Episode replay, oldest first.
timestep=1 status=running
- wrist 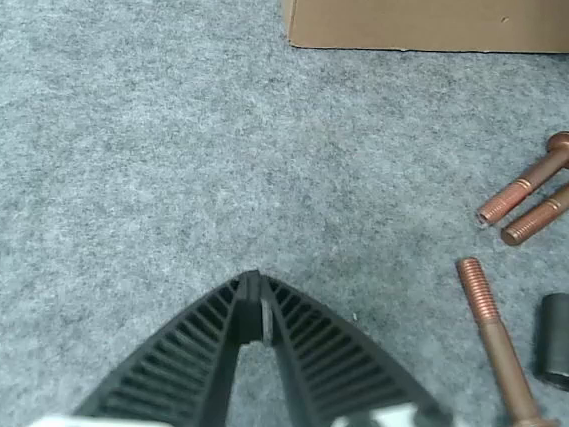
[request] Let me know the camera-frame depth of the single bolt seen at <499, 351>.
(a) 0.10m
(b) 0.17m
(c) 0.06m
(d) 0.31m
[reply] b
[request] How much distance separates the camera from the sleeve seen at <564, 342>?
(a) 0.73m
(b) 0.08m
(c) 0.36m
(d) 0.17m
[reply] d
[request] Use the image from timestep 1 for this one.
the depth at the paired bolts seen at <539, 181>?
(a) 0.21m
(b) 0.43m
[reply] a
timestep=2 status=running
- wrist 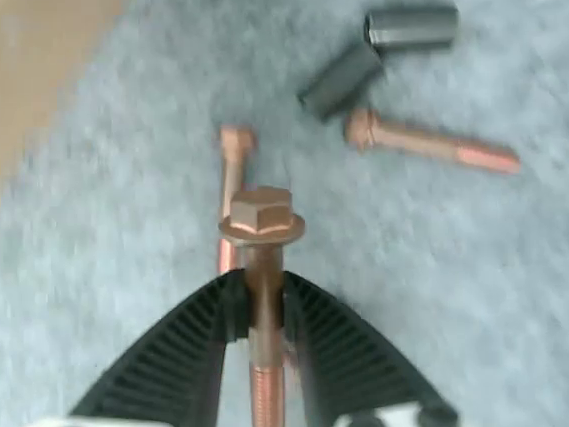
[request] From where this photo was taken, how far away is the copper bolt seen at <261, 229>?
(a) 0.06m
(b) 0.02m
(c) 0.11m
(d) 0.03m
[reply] c
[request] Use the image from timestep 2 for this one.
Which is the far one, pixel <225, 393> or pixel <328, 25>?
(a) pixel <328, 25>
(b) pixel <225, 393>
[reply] b
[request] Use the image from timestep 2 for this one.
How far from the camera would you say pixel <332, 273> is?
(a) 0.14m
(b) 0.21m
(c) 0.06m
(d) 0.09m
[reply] b
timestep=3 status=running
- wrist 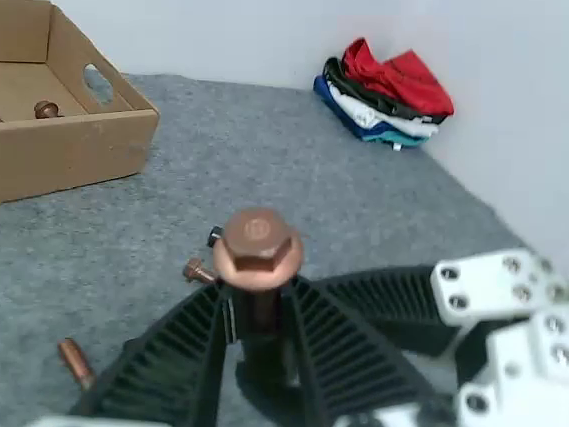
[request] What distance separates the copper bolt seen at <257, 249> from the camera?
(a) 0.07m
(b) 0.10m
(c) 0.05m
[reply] b
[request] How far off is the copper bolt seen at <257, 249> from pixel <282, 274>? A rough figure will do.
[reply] 0.01m.
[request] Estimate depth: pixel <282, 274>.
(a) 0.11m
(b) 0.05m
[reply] a
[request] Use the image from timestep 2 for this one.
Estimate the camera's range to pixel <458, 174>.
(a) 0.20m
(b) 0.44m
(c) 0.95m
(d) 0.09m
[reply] a
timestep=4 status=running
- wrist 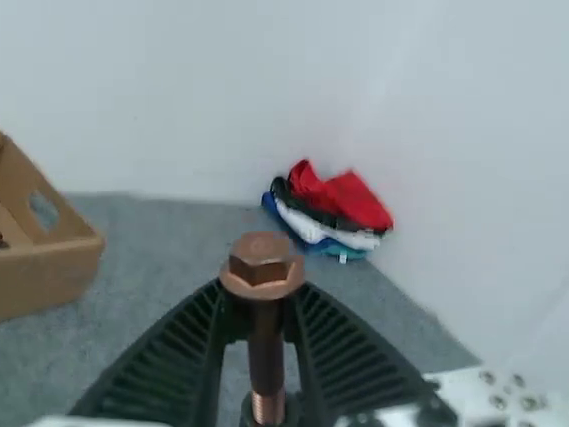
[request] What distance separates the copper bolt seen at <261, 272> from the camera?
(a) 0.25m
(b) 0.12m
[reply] b
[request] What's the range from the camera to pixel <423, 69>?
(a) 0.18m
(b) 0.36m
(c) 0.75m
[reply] c
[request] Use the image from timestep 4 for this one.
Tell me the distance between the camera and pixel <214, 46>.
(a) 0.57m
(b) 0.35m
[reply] a
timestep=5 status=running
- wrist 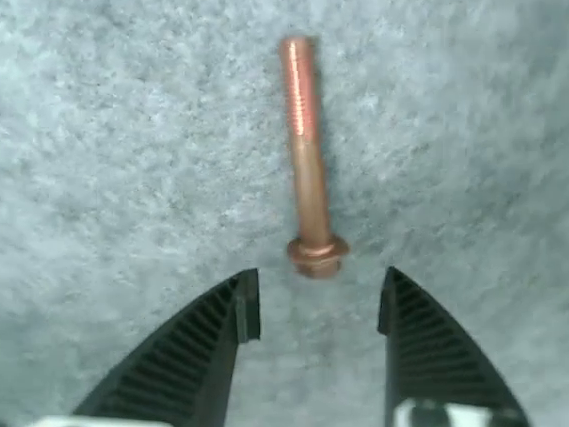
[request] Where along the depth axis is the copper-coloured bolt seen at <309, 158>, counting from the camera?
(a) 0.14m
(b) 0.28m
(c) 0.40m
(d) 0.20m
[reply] a
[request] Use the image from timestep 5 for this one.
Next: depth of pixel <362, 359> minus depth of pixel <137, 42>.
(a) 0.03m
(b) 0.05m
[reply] b
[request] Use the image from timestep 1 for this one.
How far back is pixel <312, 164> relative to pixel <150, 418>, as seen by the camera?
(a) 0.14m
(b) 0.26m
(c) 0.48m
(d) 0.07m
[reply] a
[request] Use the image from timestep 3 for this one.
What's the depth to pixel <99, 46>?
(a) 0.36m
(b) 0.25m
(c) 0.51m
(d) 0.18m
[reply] c
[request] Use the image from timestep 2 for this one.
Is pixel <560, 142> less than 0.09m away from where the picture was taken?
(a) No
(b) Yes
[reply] a
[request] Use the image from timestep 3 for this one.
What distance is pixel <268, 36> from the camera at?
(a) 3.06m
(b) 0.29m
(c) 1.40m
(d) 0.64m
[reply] d
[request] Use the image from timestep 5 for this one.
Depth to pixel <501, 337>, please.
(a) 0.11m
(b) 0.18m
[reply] b
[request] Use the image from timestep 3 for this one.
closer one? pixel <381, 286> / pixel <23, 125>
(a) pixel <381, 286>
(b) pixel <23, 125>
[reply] a
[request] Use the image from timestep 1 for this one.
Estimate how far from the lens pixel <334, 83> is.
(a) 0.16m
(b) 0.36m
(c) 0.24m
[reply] c
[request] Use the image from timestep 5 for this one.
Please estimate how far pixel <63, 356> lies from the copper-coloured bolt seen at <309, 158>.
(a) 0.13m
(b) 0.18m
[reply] a
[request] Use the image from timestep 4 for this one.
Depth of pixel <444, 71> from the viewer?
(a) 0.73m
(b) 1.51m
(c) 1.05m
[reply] a
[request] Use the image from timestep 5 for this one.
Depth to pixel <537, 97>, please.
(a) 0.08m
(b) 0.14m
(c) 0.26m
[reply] b
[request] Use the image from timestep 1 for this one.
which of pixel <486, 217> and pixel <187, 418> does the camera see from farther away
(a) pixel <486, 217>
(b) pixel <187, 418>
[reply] a
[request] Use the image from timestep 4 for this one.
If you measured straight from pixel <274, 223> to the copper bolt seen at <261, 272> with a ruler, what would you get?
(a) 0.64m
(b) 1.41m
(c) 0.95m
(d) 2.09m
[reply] a
